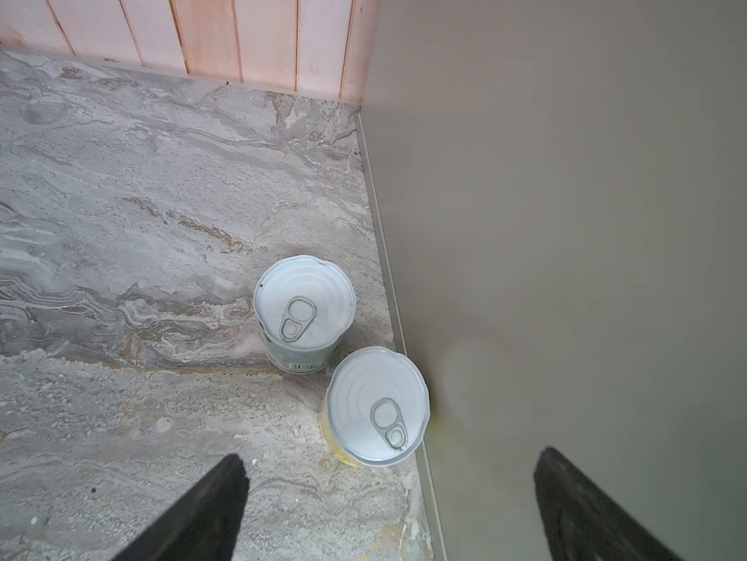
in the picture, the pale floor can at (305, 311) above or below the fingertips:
above
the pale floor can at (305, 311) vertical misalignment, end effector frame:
3 cm down
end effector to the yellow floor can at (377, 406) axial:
10 cm
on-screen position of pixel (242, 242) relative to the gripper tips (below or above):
above
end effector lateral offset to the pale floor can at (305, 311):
6 cm to the left
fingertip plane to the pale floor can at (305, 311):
14 cm
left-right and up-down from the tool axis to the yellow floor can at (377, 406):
1 cm to the left and 8 cm down
